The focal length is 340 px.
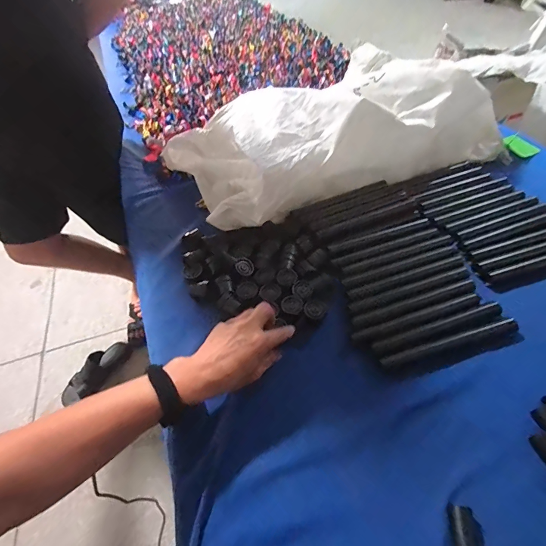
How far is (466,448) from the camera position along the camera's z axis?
41.9 centimetres

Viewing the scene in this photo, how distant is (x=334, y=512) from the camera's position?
0.377 meters

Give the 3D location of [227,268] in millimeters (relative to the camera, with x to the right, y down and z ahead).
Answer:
(-80, -7, 593)

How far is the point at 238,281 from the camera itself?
1.887ft

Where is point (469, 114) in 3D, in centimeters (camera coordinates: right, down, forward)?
(42.6, -34.2, 73.0)

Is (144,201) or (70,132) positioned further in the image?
(70,132)

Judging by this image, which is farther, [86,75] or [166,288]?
[86,75]

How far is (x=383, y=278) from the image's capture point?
0.582 metres

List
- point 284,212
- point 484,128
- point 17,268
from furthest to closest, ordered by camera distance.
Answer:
point 17,268 → point 484,128 → point 284,212

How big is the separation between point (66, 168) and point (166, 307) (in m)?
1.063

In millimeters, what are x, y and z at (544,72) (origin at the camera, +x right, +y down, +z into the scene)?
(1057, -779, 1312)

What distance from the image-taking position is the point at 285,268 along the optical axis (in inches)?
23.40

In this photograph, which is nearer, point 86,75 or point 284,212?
point 284,212

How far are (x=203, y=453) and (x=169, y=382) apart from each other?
112 millimetres

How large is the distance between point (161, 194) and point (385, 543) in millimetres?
761

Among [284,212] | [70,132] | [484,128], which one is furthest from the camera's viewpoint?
[70,132]

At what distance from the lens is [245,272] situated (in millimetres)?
586

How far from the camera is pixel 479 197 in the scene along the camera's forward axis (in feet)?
2.354

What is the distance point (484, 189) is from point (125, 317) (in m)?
1.346

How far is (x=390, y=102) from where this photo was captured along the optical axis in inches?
27.00

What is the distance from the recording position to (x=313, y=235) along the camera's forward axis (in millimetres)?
636

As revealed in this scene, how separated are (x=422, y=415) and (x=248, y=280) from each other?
1.066 feet

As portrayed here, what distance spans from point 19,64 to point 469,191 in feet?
4.153
